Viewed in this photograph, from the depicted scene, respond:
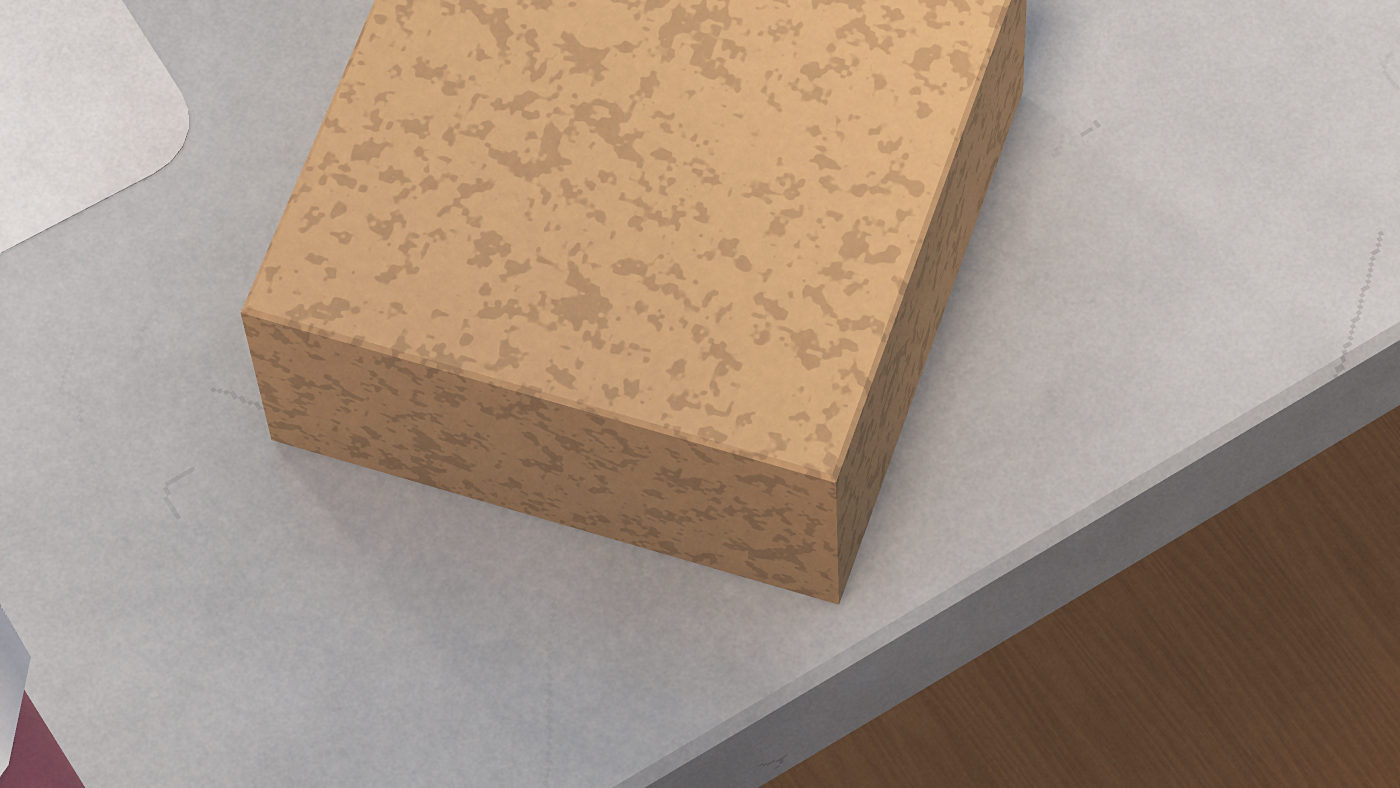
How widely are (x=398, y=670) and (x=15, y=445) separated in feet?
0.25

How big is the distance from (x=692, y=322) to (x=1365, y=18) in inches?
5.63

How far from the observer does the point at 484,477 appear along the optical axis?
0.80 m

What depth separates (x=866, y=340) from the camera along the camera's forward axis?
76.5 centimetres

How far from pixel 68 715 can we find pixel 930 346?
0.15m

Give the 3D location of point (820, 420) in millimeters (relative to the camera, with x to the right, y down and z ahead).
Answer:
(18, 4, 759)

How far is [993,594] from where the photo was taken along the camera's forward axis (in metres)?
0.80

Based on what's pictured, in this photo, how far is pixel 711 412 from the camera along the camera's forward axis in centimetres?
76.1

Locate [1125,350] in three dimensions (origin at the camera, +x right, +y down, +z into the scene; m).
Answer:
(0.069, -0.007, 0.813)

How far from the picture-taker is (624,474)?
0.78 meters

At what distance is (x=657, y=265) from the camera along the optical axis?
30.42 inches

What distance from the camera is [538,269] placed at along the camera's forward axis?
77.3 cm

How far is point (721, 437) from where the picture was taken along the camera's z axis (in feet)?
2.49

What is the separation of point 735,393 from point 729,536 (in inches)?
1.25

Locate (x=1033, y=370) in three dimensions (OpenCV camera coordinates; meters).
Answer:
(0.054, -0.004, 0.812)

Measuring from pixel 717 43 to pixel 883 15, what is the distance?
0.03 m

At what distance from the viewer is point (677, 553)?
2.613ft
